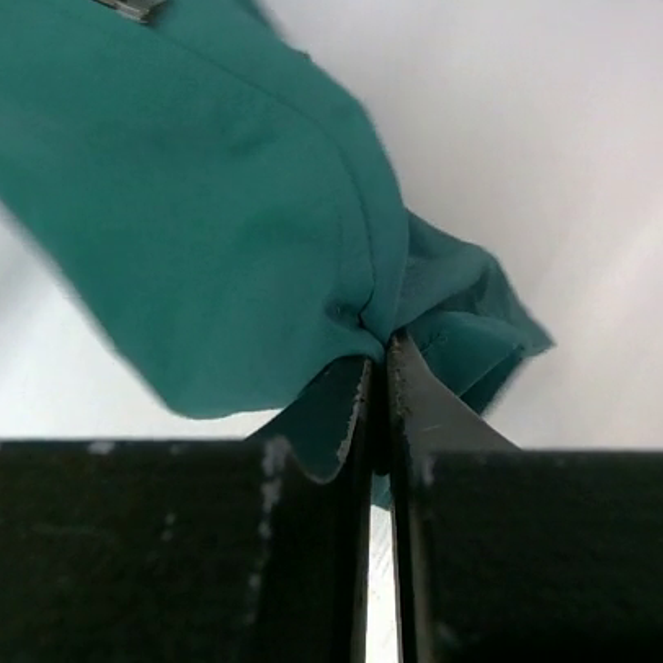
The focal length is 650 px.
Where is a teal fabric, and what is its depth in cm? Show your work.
Pixel: (200, 180)
Edge pixels: (49, 257), (278, 38)
Size in the image = √((278 − 49)² + (257 − 38)²) = 317 px
Physical size ≈ 9.8 cm
Distance from the camera = focal length × physical size / size in the image = 650 × 9.8 / 317 = 20.1 cm
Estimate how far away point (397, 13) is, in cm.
61.6
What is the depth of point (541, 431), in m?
0.435
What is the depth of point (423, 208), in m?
0.522
